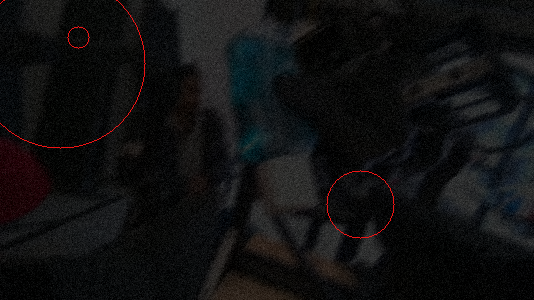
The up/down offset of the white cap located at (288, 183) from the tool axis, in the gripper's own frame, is 0.9 centimeters up.
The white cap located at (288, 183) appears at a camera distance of 10.0 centimeters.
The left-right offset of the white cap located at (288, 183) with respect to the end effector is 0.5 centimeters to the left.
